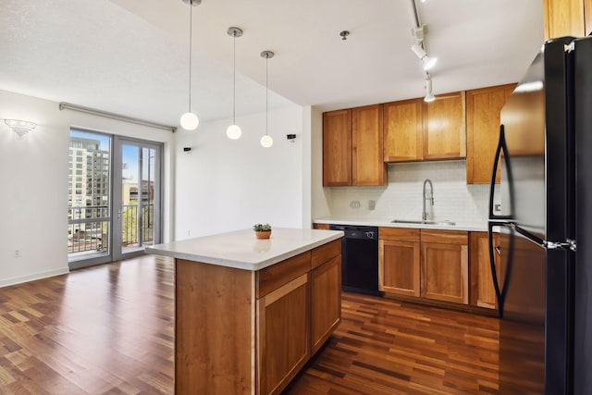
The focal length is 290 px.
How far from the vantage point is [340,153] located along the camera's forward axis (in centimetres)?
416

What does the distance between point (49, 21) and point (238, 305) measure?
2839 mm

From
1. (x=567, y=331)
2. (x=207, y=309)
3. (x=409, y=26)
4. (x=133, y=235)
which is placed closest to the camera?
(x=567, y=331)

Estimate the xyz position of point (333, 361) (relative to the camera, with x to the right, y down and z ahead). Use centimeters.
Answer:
(29, 125, 222)

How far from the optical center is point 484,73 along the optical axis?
2.95 metres

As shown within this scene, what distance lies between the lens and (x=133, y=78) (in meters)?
3.59

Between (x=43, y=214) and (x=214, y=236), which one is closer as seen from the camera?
(x=214, y=236)

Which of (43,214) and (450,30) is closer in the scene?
(450,30)

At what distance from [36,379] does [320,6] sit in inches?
124

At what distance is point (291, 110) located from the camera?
4691 mm

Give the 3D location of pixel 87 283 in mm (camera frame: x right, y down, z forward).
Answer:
(-2968, 1224, 4145)

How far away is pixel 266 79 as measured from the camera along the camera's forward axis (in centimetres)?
307

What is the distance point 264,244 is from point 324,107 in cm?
272

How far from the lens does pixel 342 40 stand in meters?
2.30

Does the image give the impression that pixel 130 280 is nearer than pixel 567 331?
No

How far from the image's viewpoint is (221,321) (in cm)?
163

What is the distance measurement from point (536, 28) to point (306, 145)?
2.55 metres

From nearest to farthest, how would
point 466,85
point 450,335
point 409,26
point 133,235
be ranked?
point 409,26, point 450,335, point 466,85, point 133,235

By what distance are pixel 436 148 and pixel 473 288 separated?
5.43ft

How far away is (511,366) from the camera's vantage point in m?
1.35

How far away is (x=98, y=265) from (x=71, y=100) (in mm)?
2804

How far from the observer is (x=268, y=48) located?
2438 mm

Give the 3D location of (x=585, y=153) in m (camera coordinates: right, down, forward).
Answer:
(0.81, -0.12, 0.81)
